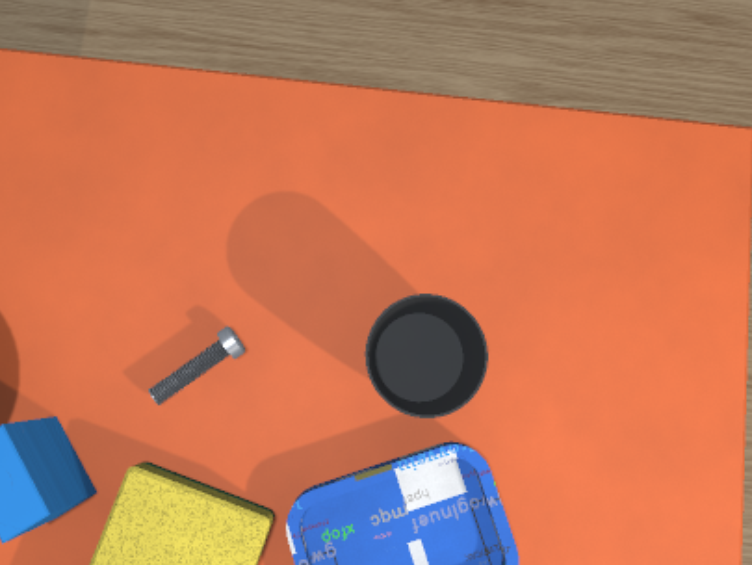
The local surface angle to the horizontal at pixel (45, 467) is 90 deg.
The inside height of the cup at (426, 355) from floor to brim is 4.8 centimeters.
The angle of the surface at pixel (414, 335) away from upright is 90 deg.
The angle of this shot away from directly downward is 6 deg.
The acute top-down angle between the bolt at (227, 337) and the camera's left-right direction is 36 deg.
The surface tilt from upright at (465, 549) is 90 deg.
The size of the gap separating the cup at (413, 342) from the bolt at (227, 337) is 6.1 centimeters.
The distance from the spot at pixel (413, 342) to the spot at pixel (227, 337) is 9.0 centimeters.
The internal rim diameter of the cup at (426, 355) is 5.1 centimeters.
